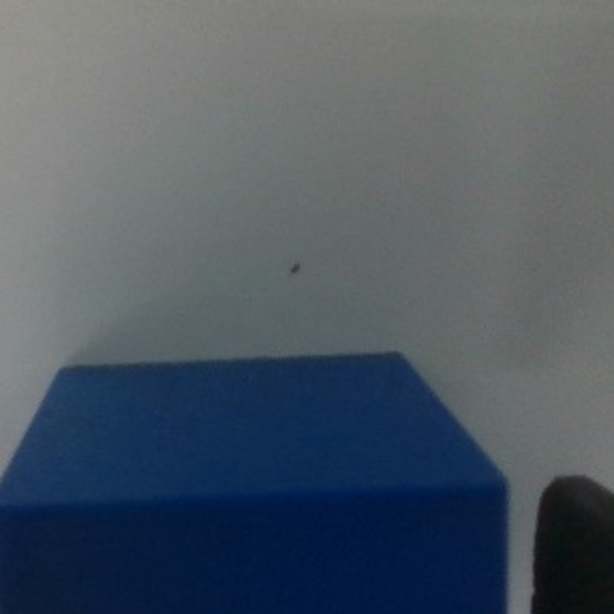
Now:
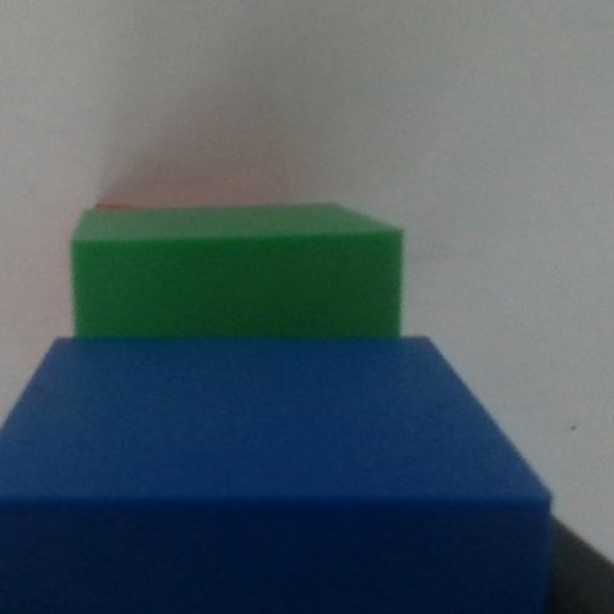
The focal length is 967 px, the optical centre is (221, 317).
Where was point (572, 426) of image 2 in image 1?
out of view
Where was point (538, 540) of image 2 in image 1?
on the gripper
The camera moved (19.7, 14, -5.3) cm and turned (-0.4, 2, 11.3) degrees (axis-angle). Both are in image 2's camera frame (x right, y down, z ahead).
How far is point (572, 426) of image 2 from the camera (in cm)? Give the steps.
In image 1: out of view, so can't triangulate
Depth by eye ≈ 26.2 cm
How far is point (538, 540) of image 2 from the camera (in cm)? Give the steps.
In image 1: it moves with the camera, so can't triangulate
Depth by eye ≈ 9.9 cm
